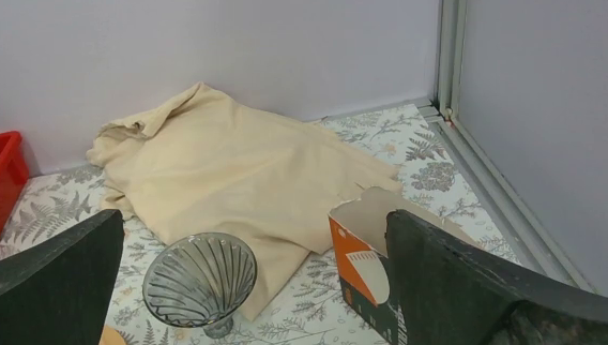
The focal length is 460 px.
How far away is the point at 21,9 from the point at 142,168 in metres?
0.277

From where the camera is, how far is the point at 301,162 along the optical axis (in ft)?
1.985

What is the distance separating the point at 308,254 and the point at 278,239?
0.130ft

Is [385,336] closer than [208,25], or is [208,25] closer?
[385,336]

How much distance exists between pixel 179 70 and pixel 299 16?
0.198 m

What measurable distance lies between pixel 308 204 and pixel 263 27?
289 mm

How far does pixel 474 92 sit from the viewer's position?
2.278 feet

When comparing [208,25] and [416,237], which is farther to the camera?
[208,25]

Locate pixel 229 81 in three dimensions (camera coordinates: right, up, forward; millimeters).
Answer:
(-119, 143, 722)

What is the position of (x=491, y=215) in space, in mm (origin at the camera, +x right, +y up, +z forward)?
(217, -50, 566)

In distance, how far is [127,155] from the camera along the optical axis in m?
0.680

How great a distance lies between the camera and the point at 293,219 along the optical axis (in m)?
0.529

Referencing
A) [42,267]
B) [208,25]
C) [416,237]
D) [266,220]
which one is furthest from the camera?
[208,25]

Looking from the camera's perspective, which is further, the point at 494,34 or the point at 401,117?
the point at 401,117

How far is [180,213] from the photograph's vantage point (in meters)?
0.585

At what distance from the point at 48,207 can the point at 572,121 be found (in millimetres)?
687

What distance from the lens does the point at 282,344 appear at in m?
0.459

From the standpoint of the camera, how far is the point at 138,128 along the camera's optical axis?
66.2cm

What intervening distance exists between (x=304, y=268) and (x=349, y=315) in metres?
0.077

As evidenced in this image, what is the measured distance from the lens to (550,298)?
0.081 meters

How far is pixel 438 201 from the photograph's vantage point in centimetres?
58.8

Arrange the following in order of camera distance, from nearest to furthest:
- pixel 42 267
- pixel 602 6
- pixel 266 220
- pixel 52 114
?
pixel 42 267 < pixel 602 6 < pixel 266 220 < pixel 52 114

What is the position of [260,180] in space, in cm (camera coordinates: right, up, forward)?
(-5.5, -1.0, 56.9)
